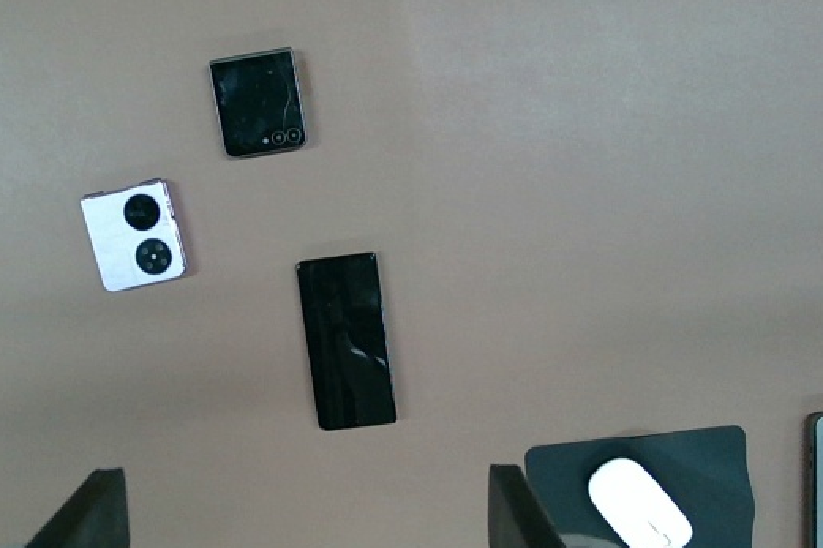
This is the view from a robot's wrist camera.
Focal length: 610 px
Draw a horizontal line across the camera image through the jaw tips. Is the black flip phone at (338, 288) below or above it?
above
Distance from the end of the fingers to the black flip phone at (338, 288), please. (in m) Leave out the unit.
0.384
